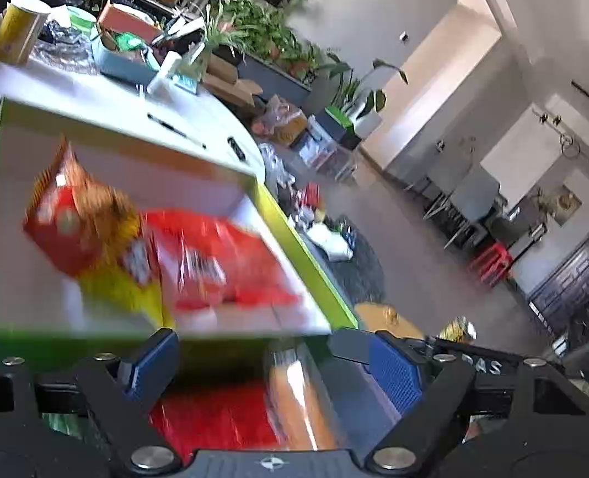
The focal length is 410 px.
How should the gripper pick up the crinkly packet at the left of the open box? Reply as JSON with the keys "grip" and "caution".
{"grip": "pinch a raised fold of the wrapper gently", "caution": "avoid squeezing hard, as the contents may be crushed"}
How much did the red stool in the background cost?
Can't tell from the photo
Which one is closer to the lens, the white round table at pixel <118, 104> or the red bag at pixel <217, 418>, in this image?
The red bag.
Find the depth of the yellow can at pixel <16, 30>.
51.5 centimeters.
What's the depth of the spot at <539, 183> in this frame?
467.2 centimeters.
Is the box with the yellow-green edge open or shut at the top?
Open at the top
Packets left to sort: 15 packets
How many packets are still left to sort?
There are 15 packets left to sort.
